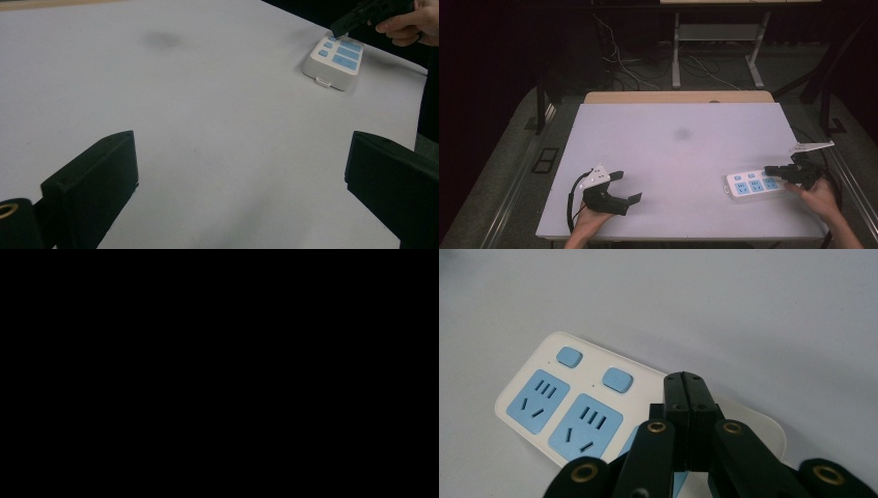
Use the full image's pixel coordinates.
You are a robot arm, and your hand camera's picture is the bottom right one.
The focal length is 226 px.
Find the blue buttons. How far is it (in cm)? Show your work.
Position in the image: (617, 379)
Opposite edges: (612, 389), (621, 371)
Size in the image = sqrt((621 - 612)^2 + (389 - 371)^2) = 20 px
Physical size: about 1.2 cm
Depth = focal length * physical size / size in the image = 226 * 1.2 / 20 = 13.6 cm
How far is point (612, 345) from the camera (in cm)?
18.3
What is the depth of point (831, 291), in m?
0.154
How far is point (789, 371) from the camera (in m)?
0.139
